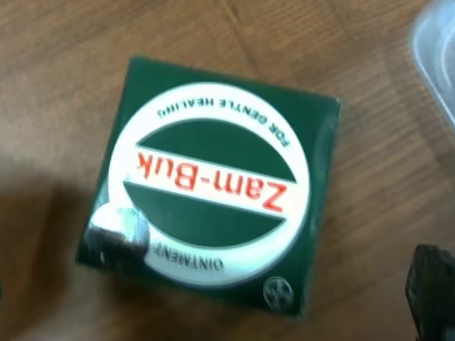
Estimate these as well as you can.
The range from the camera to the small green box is 12.1 cm.
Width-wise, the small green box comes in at 6.3 cm.
